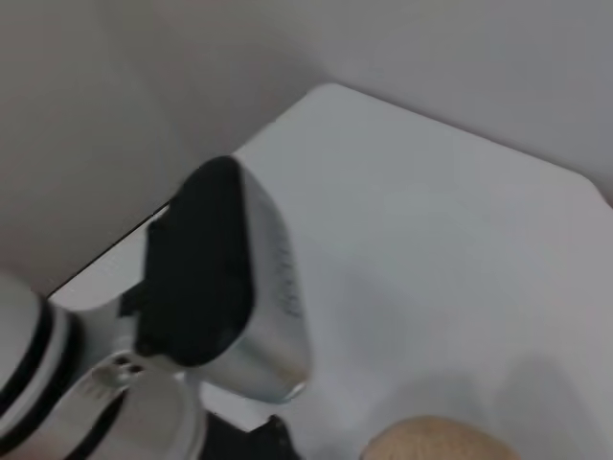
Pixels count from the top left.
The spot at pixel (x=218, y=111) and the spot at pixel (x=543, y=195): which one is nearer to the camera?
spot at pixel (x=543, y=195)

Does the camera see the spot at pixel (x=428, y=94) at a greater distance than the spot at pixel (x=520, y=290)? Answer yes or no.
Yes

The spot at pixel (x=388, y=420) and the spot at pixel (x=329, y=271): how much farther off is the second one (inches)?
4.3

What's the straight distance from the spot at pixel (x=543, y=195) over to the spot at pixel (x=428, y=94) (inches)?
6.5

